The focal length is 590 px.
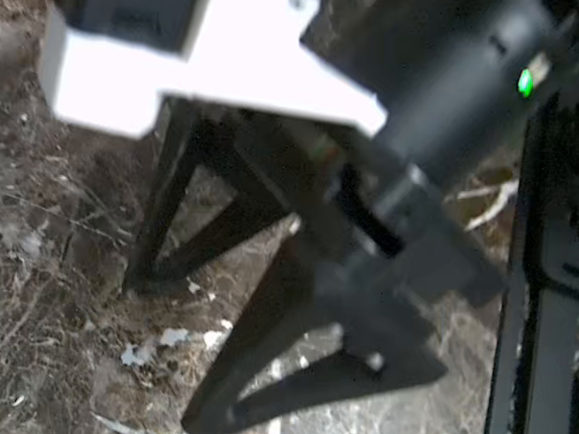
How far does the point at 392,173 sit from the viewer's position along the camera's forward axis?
165mm

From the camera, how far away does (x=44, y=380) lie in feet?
0.865

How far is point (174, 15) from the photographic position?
0.145 metres

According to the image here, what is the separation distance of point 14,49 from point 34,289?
5.99 inches

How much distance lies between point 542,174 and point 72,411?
1.012 feet

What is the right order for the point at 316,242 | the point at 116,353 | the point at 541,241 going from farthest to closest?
the point at 541,241
the point at 116,353
the point at 316,242

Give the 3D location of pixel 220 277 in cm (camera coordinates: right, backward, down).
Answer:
(-3.9, -32.4, 3.1)

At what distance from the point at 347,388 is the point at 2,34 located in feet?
0.955

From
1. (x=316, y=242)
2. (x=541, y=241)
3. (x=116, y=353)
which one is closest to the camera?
(x=316, y=242)

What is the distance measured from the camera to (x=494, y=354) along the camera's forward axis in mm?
360

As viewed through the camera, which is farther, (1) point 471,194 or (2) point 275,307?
(1) point 471,194

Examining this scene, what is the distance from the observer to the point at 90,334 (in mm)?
283

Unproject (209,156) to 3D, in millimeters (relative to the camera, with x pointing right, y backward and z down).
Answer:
(-33, -238, -22)

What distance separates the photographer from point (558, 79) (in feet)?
0.668

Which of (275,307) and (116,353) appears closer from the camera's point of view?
(275,307)

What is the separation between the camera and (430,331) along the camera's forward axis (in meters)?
0.188

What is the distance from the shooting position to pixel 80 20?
136 mm

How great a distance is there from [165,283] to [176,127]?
0.213ft

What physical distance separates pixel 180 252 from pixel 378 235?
106 mm

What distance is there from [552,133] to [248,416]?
0.302 meters

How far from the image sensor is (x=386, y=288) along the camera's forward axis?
0.574ft

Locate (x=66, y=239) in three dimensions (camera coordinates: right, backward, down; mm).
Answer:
(-118, -301, 10)
